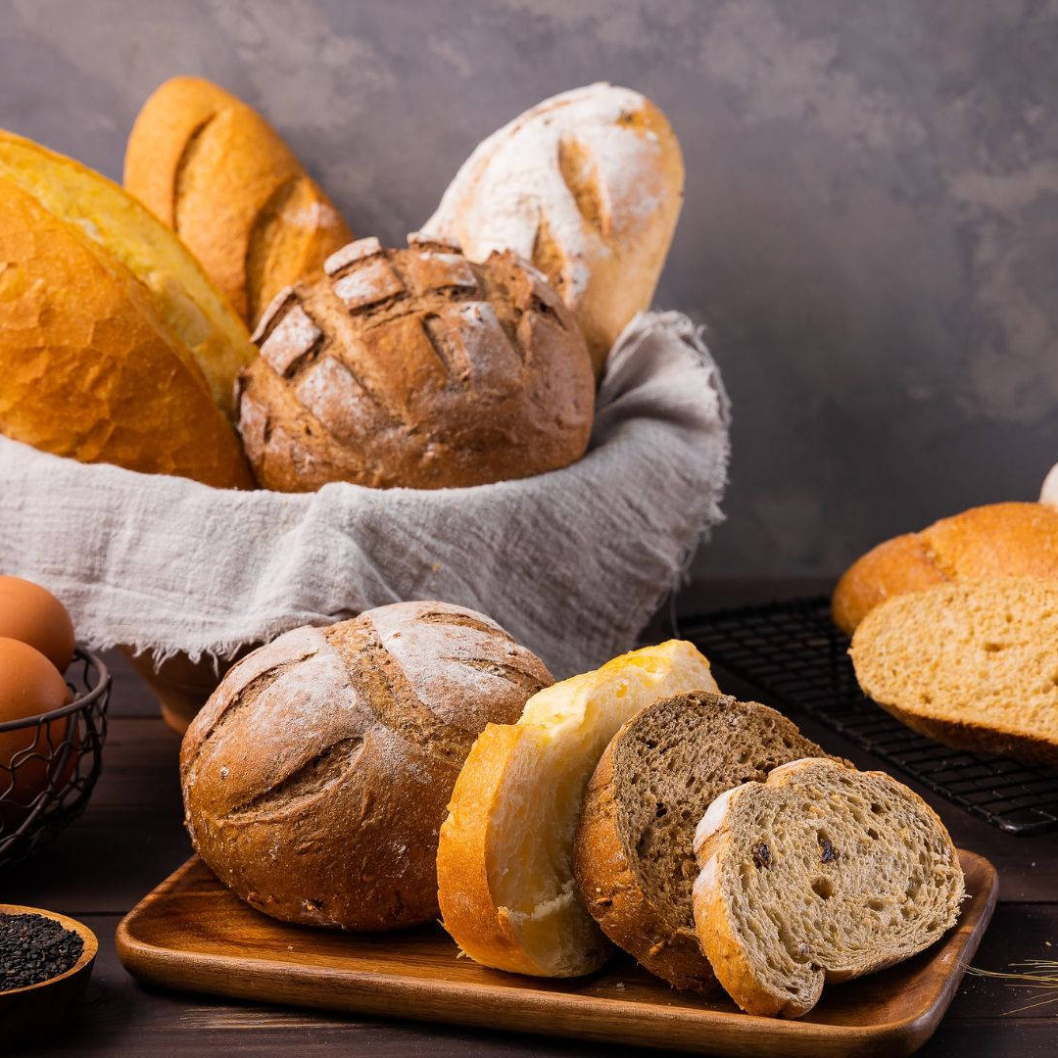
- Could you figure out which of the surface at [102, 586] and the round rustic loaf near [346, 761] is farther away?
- the surface at [102, 586]
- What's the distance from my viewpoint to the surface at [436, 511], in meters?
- 0.94 m
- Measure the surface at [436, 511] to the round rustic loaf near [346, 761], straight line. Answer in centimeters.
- 15 cm
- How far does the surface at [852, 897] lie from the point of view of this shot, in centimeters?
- 80 cm
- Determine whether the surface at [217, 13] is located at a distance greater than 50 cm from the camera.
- yes
